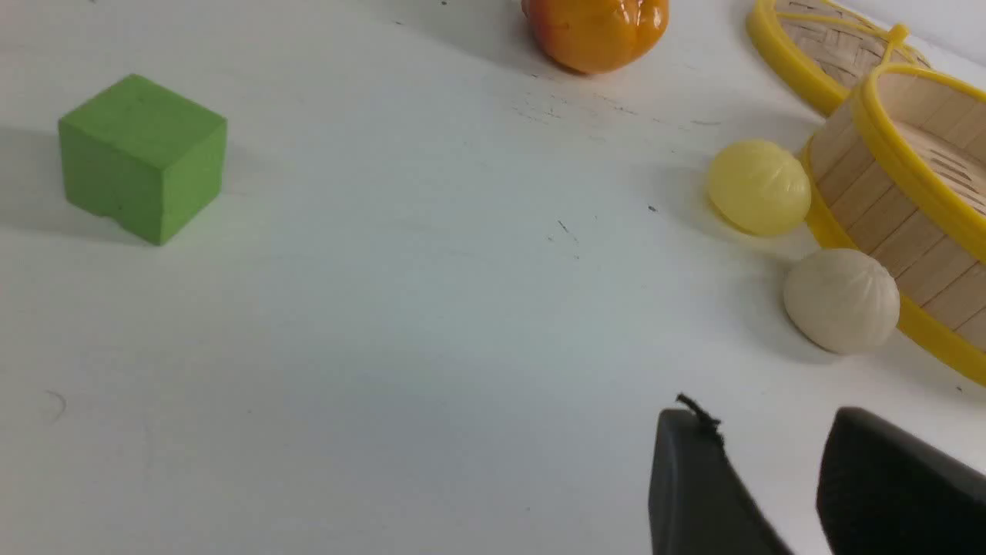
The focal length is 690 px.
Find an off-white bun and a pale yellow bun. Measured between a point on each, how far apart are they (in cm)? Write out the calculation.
Off-white bun: at (841, 300), depth ≈ 31.2 cm
Pale yellow bun: at (759, 188), depth ≈ 34.9 cm
Difference across the image ≈ 5.9 cm
Depth difference = 34.9 - 31.2 = 3.7 cm
Straight-line distance = sqrt(difference across the image^2 + depth difference^2) = sqrt(5.9^2 + 3.7^2) = 7.0 cm
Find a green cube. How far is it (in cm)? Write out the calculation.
Pixel: (142, 156)
Edge pixels: (62, 117), (216, 194)
Size in the image = sqrt((216 - 62)^2 + (194 - 117)^2) = 172 px
Real size ≈ 5.3 cm
Distance = focal length * real size / size in the image = 690 * 5.3 / 172 = 21.3 cm
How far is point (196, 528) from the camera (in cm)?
17.9
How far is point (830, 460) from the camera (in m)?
0.11
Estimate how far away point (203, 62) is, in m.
0.30
